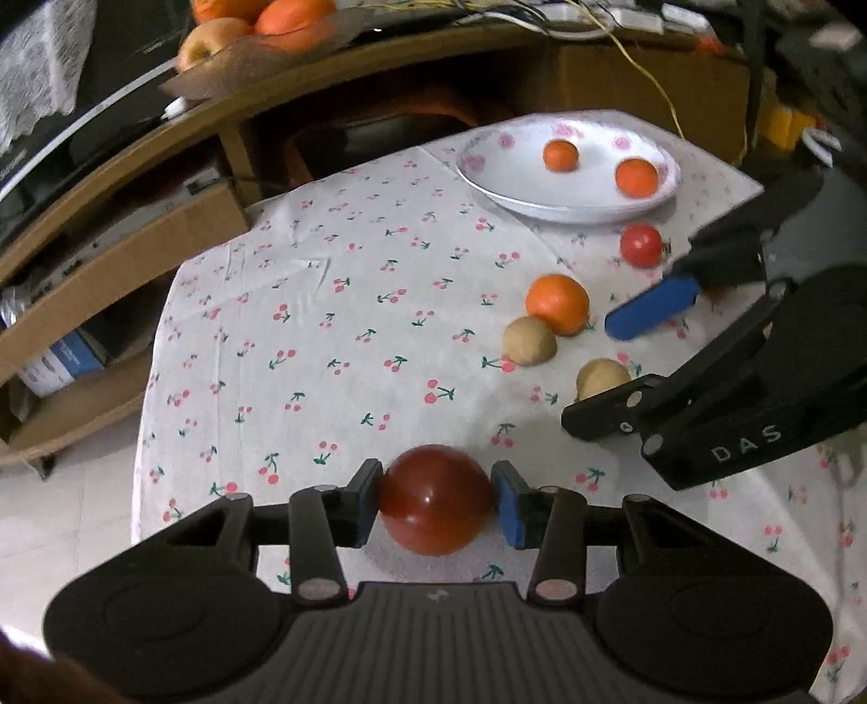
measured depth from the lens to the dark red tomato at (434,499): 12.6cm
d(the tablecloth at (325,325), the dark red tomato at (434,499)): 15.3cm
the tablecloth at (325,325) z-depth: 24.3cm
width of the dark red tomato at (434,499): 3.9cm
